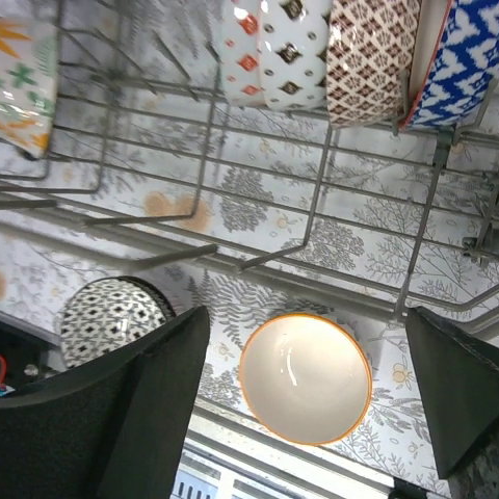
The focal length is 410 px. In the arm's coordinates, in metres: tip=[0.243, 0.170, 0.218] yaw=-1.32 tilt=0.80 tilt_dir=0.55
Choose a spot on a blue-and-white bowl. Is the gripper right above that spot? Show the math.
Blue-and-white bowl: pixel (479, 33)
Where the gripper would land: (381, 247)
Offset right in the picture ≈ 0.062 m
Offset up in the picture ≈ 0.117 m
Picture right, in the arm's axes = (cos(yaw), sin(yaw)) = (cos(-1.32), sin(-1.32)) = (0.248, -0.969)
Picture up, in the arm's axes = (-sin(yaw), cos(yaw)) = (0.969, 0.248)
Move = offset right * picture right + offset up * picture up = 0.062 * (0.248, -0.969) + 0.117 * (0.969, 0.248) = (0.129, -0.031) m
Goal = tip + move = (0.243, 0.170) + (0.129, -0.031) = (0.372, 0.139) m
Distance to move = sqrt(0.129^2 + (-0.031)^2) = 0.133 m
Lined up (within 0.02 m)? 0.133 >= 0.02, so no
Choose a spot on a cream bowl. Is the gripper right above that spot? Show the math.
Cream bowl: pixel (304, 373)
Where the gripper would land: (381, 247)
Offset right in the picture ≈ -0.069 m
Offset up in the picture ≈ -0.122 m
Picture right, in the arm's axes = (cos(yaw), sin(yaw)) = (cos(-1.32), sin(-1.32)) = (0.248, -0.969)
Picture up, in the arm's axes = (-sin(yaw), cos(yaw)) = (0.969, 0.248)
Move = offset right * picture right + offset up * picture up = -0.069 * (0.248, -0.969) + (-0.122) * (0.969, 0.248) = (-0.135, 0.037) m
Goal = tip + move = (0.243, 0.170) + (-0.135, 0.037) = (0.108, 0.207) m
Distance to move = sqrt((-0.135)^2 + 0.037^2) = 0.140 m
Lined up (within 0.02 m)? 0.140 >= 0.02, so no
